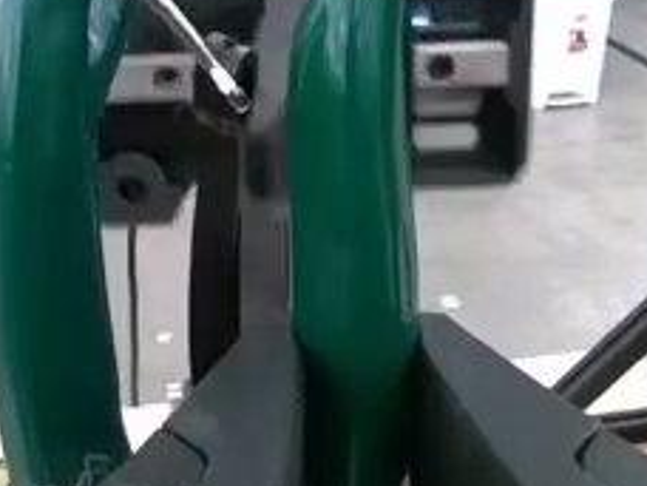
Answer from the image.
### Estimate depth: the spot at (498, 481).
71 mm or so.

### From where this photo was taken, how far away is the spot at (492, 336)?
About 2429 mm.

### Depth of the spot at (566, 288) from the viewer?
Depth: 2640 mm.

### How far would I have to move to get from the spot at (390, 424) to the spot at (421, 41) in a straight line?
Best guess: 138 mm.

